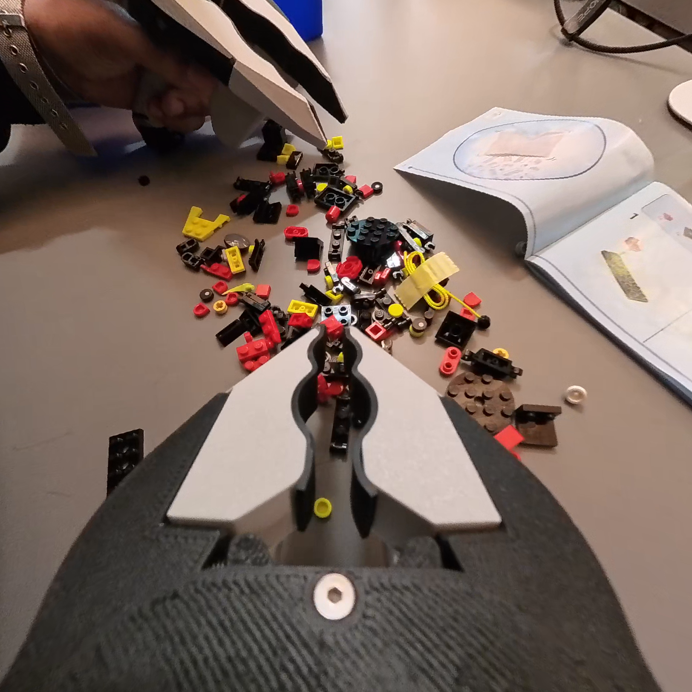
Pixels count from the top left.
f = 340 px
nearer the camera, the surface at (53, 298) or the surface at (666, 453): The surface at (666, 453).
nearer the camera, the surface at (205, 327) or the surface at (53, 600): The surface at (53, 600).
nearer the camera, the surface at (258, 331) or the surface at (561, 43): The surface at (258, 331).
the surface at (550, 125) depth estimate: 23.6 centimetres.
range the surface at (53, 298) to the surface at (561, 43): 44.7 centimetres.
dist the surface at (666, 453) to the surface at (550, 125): 21.0 centimetres.
